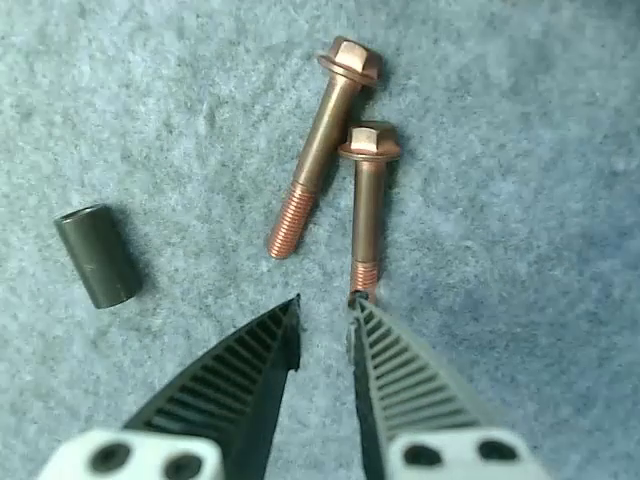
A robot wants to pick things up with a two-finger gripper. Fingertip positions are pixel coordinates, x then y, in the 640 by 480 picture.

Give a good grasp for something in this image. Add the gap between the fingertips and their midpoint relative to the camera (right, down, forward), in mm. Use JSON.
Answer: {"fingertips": [[61, 261], [155, 239]], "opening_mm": 39, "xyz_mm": [-78, 4, 167]}

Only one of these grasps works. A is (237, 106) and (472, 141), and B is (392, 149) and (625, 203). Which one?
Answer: A

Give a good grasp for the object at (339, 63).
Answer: [[269, 120], [435, 140]]

